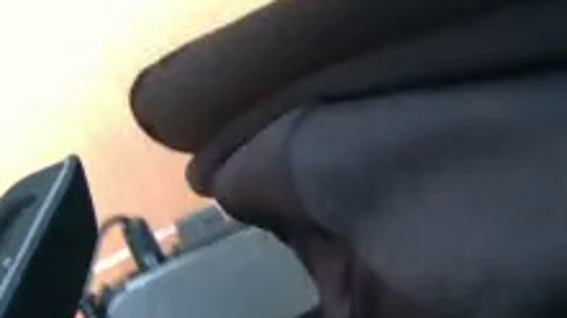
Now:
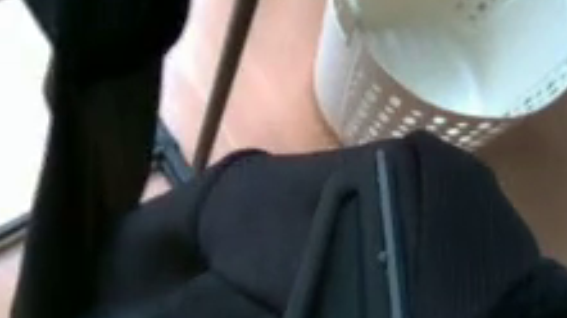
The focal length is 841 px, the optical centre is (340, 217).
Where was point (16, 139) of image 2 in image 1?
out of view
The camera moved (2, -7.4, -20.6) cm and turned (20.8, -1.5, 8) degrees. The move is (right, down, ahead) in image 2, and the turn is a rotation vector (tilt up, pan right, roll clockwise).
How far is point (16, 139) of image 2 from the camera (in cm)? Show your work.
In image 1: out of view, so can't triangulate
Estimated depth ~ 125.5 cm
